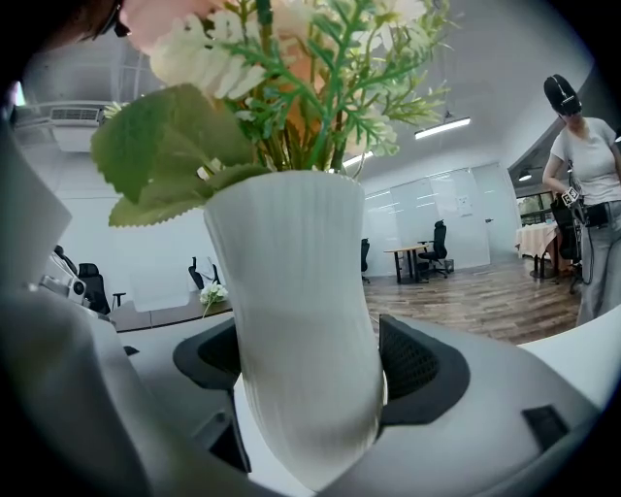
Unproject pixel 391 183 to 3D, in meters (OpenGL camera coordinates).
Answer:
(2.268, 1.749, -3.738)

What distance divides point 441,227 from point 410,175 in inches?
65.72

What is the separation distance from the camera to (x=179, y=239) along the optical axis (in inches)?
88.84

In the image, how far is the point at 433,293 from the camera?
198.0 centimetres

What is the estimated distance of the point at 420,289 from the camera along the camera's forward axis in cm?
228.8

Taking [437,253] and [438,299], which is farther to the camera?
[437,253]

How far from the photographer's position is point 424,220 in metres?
3.246

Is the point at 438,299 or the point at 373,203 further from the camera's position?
the point at 373,203

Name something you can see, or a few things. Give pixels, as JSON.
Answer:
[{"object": "ribbed white vase", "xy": [303, 321]}, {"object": "person", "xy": [584, 166]}]

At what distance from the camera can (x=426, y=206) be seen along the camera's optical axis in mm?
3191

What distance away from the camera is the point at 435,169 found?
293.9 centimetres

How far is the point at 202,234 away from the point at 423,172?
217.39 inches

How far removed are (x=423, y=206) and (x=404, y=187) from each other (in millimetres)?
737

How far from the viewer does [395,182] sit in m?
3.659

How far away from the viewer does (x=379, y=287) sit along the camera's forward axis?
2963mm

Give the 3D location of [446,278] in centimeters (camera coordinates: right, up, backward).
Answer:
(287.1, -71.1, -244.7)

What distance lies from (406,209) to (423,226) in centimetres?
66.1

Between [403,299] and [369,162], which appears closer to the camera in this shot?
[403,299]
